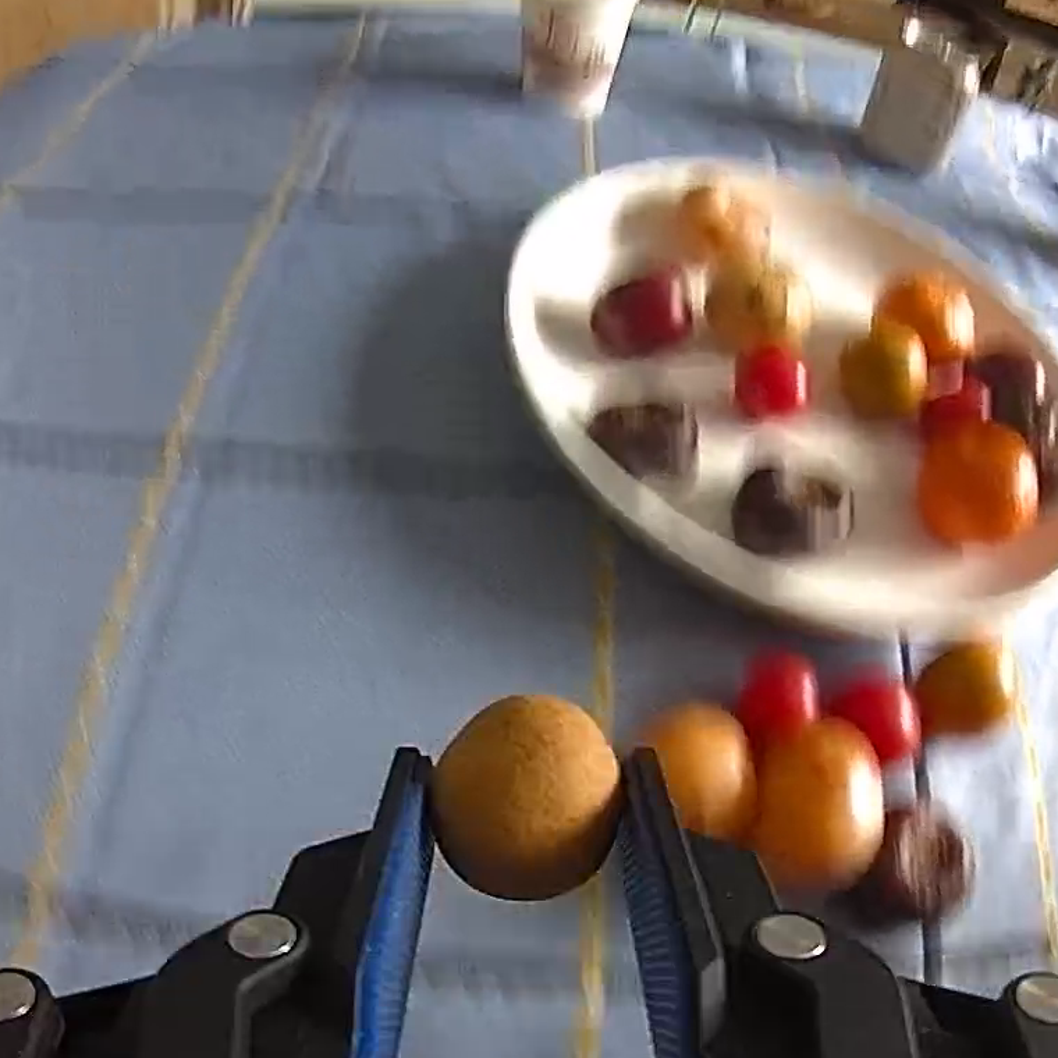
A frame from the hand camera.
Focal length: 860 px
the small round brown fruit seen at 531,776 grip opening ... 0.024 metres.
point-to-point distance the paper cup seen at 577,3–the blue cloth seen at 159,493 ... 0.347 metres.
